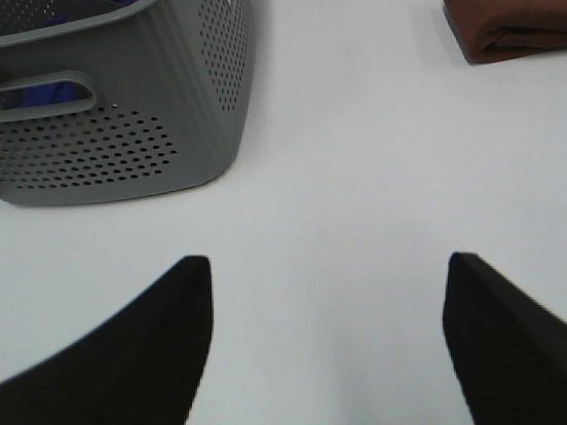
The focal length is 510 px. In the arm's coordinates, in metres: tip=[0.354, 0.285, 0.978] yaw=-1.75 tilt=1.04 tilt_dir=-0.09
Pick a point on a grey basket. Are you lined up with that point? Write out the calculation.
Grey basket: pixel (162, 63)
Spot straight below the gripper: below the image
Gap right in the image ~ -0.129 m
Gap up in the image ~ 0.224 m
Image right, in the arm's axes = (cos(yaw), sin(yaw)) = (cos(-1.75), sin(-1.75)) = (-0.178, -0.984)
Image up, in the arm's axes = (-sin(yaw), cos(yaw)) = (0.984, -0.178)
Move = gap right * image right + gap up * image up = -0.129 * (-0.178, -0.984) + 0.224 * (0.984, -0.178) = (0.243, 0.087) m
New position = tip + move = (0.354, 0.285) + (0.243, 0.087) = (0.597, 0.372) m
Distance to move = sqrt(0.243**2 + 0.087**2) = 0.258 m
Lined up (within 0.02 m)? 0.258 >= 0.02, so no
